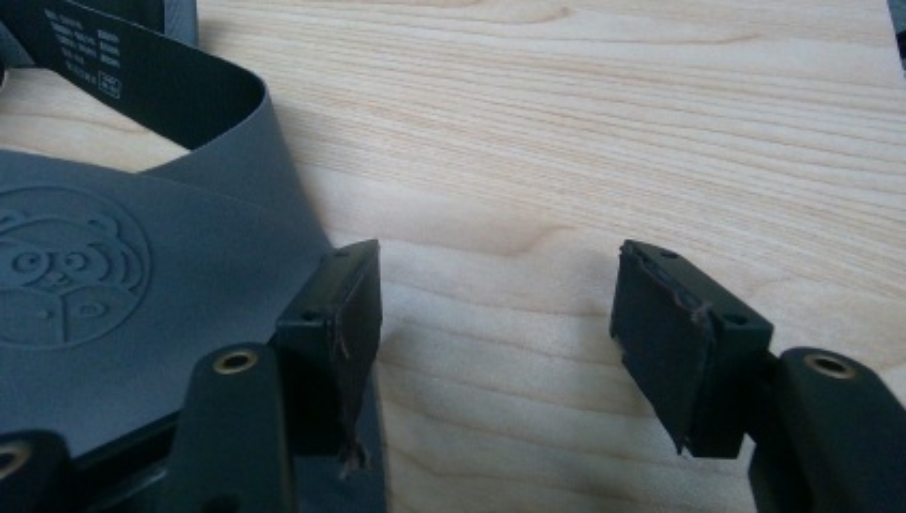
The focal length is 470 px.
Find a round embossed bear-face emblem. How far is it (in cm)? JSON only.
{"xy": [73, 244], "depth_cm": 7.2}
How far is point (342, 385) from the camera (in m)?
0.070
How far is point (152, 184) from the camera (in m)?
0.080
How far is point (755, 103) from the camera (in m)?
0.148
